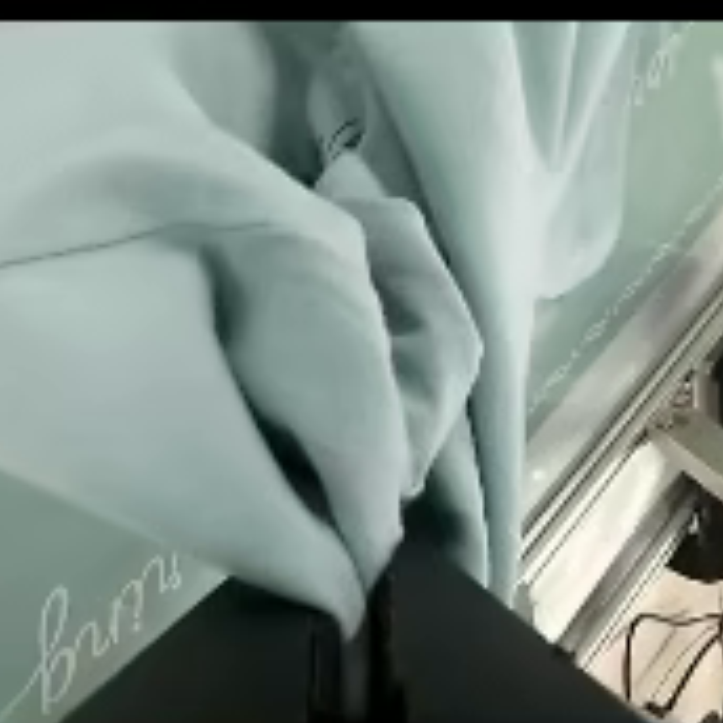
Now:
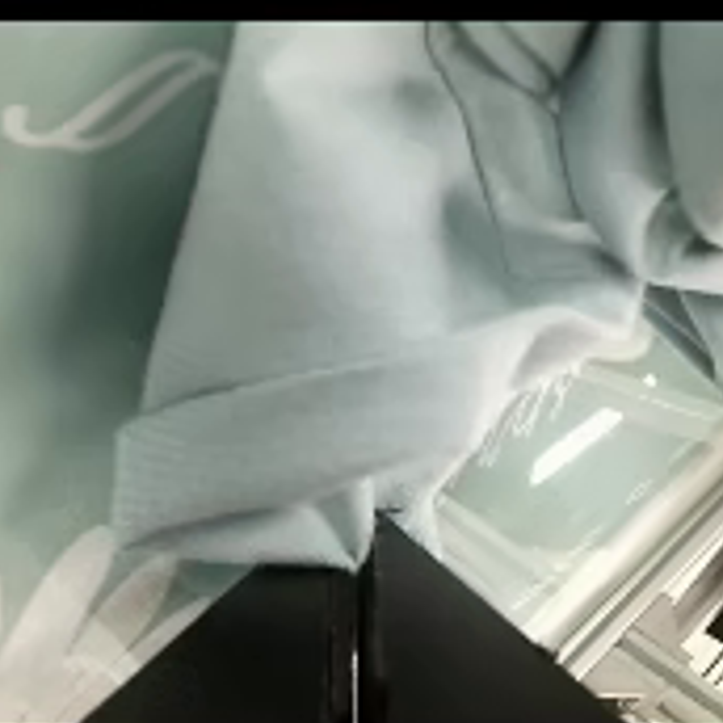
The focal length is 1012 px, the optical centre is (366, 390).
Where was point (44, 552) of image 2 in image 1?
out of view
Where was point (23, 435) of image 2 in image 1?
out of view
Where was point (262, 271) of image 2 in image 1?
out of view
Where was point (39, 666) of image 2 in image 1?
out of view
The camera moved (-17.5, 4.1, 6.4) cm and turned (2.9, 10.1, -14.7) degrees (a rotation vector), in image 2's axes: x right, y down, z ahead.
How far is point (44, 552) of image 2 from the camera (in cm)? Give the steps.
Same point in image 1: out of view, so can't triangulate
Depth ≈ 15.7 cm
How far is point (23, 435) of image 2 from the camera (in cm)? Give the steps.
Same point in image 1: out of view, so can't triangulate
Depth ≈ 14.1 cm
